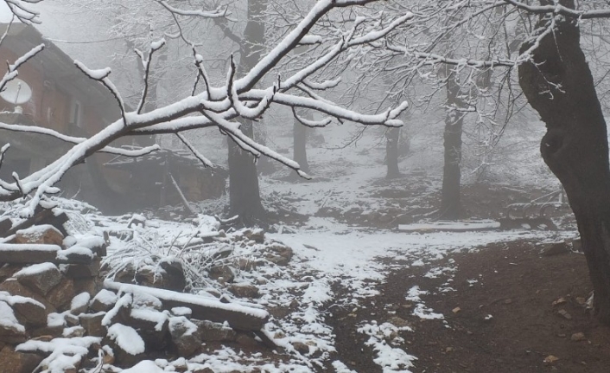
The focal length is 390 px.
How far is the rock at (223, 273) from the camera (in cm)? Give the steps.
Endpoints: (208, 272), (235, 274)
True size ≈ 38.7 cm
Size in pixels = √((235 − 208)² + (274 − 272)²) = 27 px
Depth = focal length × true size ÷ size in pixels = 390 × 38.7 ÷ 27 = 559.0 cm
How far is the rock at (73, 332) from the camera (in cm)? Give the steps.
Endpoints: (62, 333), (85, 331)
True size ≈ 20.9 cm
Size in pixels = √((85 − 62)² + (333 − 331)²) = 23 px
Depth = focal length × true size ÷ size in pixels = 390 × 20.9 ÷ 23 = 354.4 cm
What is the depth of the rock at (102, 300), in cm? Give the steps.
Endpoints: (112, 291), (95, 312)
True size ≈ 26.6 cm
Size in pixels = √((112 − 95)² + (312 − 291)²) = 27 px
Depth = focal length × true size ÷ size in pixels = 390 × 26.6 ÷ 27 = 384.2 cm
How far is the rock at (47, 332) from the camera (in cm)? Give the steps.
Endpoints: (30, 336), (64, 328)
True size ≈ 29.4 cm
Size in pixels = √((64 − 30)² + (336 − 328)²) = 35 px
Depth = focal length × true size ÷ size in pixels = 390 × 29.4 ÷ 35 = 327.6 cm
